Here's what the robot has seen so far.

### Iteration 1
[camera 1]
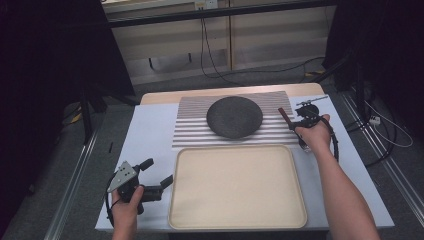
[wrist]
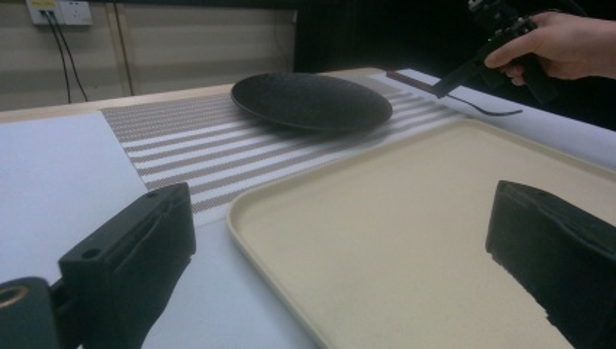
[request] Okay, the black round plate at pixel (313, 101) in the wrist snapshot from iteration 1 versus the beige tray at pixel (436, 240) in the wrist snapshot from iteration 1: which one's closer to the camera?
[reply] beige tray

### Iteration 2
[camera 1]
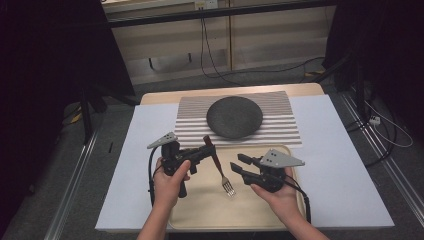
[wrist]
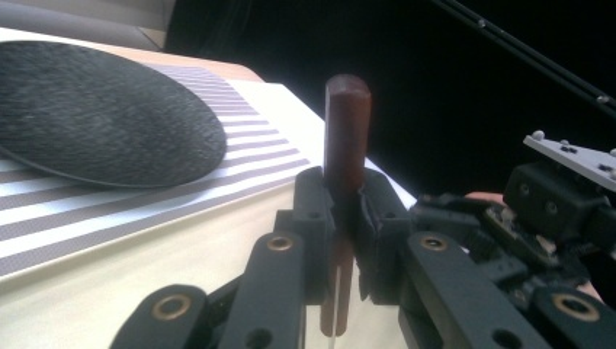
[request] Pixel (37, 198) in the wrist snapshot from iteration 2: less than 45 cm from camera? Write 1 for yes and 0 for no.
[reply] 1

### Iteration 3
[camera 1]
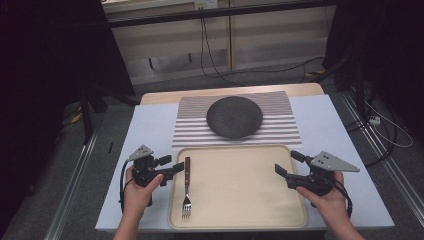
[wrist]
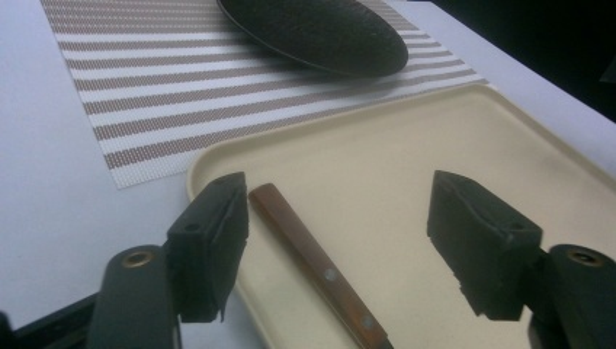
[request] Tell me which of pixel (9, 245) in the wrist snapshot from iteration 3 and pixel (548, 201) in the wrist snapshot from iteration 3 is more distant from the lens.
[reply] pixel (548, 201) in the wrist snapshot from iteration 3
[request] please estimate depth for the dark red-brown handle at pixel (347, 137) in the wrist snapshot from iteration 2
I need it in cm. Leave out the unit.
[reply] 8.3
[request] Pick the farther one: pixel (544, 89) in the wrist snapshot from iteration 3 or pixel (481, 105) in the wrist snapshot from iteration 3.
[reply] pixel (544, 89) in the wrist snapshot from iteration 3
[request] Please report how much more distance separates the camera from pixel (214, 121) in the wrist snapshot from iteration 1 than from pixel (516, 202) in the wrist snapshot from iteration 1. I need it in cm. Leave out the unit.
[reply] 29.6
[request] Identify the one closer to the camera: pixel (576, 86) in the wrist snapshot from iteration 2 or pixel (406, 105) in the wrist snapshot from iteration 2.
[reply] pixel (576, 86) in the wrist snapshot from iteration 2
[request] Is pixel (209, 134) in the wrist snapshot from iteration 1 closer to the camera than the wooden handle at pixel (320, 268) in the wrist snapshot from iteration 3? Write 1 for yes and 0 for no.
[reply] 0
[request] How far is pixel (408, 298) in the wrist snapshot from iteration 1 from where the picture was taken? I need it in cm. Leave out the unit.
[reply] 18.8
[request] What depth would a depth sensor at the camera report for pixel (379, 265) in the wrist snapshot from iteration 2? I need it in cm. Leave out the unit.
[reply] 7.6
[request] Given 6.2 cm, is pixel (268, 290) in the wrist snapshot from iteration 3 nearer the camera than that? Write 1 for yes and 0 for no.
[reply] 0
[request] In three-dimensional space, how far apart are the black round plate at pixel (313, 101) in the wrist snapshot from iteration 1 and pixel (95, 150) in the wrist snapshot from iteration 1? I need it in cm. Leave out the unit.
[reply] 26.7
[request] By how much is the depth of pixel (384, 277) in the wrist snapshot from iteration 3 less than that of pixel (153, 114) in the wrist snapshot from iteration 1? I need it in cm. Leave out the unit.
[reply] 20.0
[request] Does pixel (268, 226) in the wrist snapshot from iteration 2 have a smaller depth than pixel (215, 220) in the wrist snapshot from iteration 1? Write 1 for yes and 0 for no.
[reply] 0
